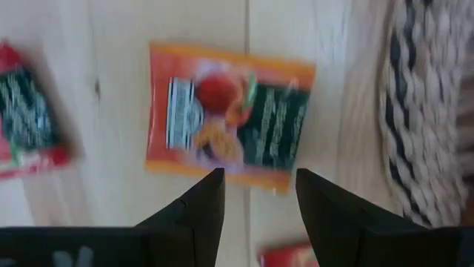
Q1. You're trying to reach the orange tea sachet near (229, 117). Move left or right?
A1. left

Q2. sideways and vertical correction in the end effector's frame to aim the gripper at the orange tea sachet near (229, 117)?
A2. left: 0.014 m, up: 0.024 m

